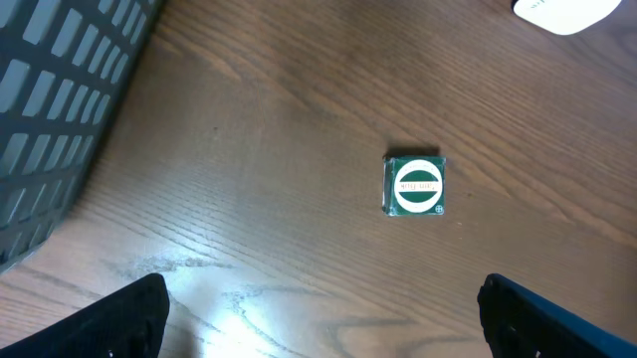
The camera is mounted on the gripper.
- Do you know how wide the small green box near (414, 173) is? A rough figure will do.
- around 0.07 m
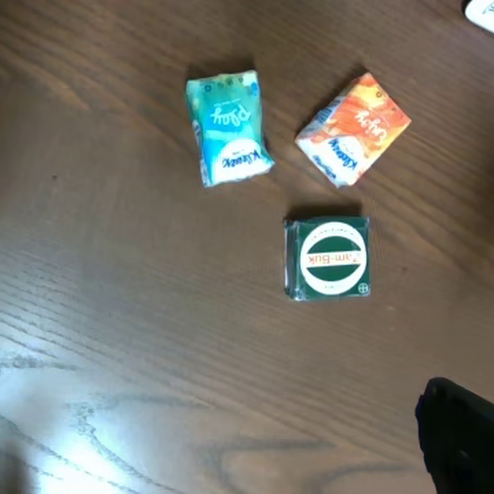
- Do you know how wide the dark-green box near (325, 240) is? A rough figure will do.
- around 0.06 m
